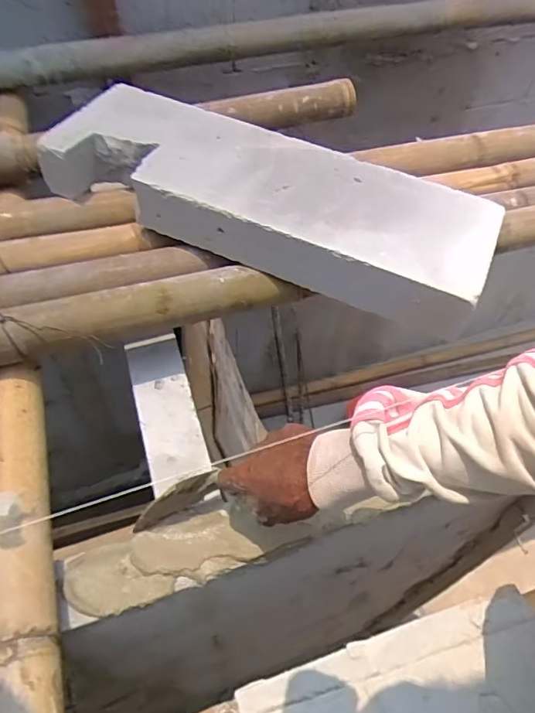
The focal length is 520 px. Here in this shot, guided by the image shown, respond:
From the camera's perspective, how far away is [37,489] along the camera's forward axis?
22.30 inches

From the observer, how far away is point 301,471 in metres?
0.441

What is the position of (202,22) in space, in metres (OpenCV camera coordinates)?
(-0.149, -0.765, 1.179)

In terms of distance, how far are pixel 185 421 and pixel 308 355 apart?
1873 millimetres

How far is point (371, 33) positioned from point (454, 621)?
1273 mm

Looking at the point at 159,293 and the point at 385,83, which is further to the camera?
the point at 385,83

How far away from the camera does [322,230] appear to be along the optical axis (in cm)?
61.0

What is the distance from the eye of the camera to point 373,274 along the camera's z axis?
59.5cm

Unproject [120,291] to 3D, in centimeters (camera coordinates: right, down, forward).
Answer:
(-18.2, -8.1, 63.6)

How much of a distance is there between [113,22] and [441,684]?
1.275m

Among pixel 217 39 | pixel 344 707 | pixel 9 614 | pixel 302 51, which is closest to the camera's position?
pixel 344 707

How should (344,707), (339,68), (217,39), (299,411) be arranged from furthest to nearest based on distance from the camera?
(299,411) → (339,68) → (217,39) → (344,707)

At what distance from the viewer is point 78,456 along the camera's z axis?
2537mm

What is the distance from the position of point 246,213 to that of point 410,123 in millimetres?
1243

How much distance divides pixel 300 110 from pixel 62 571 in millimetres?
805

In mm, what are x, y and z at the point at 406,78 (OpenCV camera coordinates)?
(398, -796, 1476)

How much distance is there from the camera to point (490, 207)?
0.662 m

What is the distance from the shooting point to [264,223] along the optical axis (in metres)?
0.615

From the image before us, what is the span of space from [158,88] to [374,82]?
1.968 ft

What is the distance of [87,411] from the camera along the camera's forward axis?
2.215 meters

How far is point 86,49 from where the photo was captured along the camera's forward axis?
1.002 m

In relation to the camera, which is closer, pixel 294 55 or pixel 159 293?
pixel 159 293

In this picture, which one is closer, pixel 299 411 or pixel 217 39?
pixel 217 39
